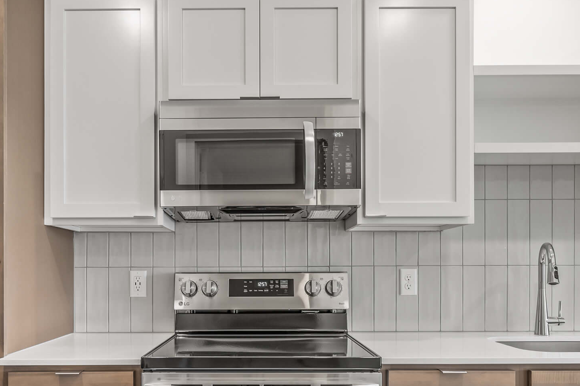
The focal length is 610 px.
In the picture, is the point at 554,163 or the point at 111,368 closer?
the point at 111,368

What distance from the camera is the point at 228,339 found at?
7.57 ft

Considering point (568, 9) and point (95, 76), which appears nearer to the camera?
point (95, 76)

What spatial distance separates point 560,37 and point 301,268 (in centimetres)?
144

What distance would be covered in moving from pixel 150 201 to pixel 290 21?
31.7 inches

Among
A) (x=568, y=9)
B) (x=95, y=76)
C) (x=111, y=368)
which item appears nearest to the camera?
(x=111, y=368)

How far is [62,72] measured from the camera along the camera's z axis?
2219 millimetres

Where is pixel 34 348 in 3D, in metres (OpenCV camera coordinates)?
(-0.89, 0.54, 2.03)

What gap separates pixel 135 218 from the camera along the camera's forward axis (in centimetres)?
219

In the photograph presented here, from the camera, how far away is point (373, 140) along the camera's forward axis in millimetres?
2234

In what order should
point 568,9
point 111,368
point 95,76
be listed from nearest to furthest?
point 111,368 < point 95,76 < point 568,9

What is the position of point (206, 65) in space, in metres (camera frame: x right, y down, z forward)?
(-0.30, -0.44, 2.23)

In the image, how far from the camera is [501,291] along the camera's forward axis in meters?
2.57

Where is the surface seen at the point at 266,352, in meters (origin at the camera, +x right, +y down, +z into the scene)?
(-0.08, 0.53, 1.99)

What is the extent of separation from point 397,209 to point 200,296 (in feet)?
2.79

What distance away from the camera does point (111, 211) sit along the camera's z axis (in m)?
2.17

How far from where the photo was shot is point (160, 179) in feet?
7.05

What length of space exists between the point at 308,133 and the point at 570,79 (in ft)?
3.44

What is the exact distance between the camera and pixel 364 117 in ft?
7.39

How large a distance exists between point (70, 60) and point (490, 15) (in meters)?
1.71

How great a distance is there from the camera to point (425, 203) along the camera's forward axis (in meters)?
2.22

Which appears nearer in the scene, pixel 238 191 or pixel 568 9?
pixel 238 191

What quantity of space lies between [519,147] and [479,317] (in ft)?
2.35
